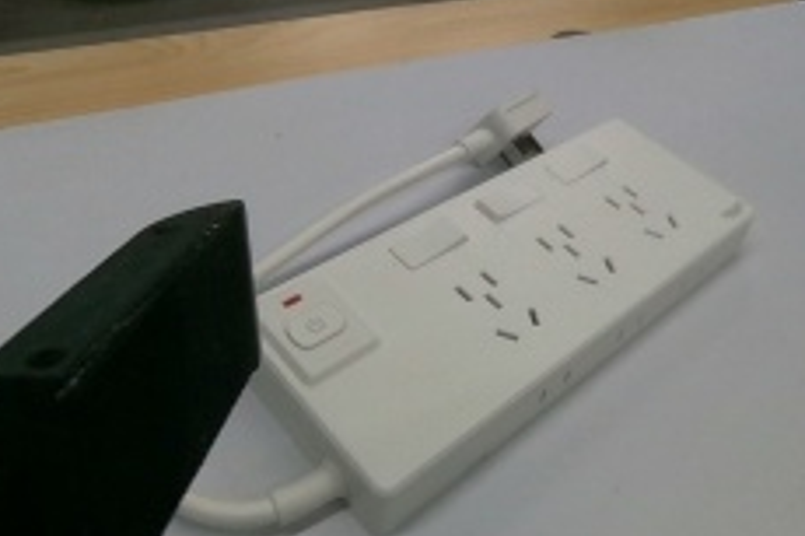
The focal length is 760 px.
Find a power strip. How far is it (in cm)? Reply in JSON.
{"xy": [523, 296], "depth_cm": 28.1}
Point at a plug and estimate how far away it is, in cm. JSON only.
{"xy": [512, 131], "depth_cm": 34.9}
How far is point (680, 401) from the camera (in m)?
0.288
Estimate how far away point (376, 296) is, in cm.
26.9
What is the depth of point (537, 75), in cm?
44.8
